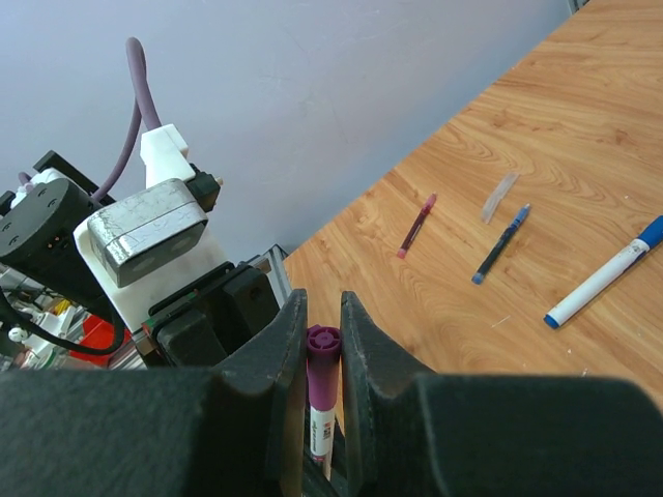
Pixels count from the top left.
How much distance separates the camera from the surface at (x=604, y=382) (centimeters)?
around 3.4cm

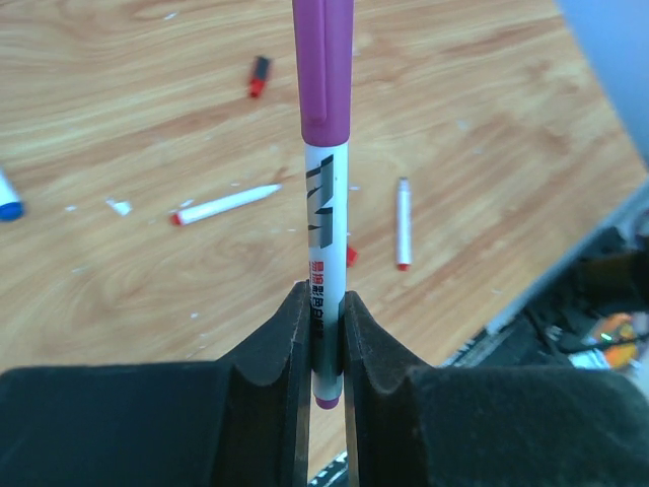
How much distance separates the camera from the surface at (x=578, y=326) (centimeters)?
around 40.6cm

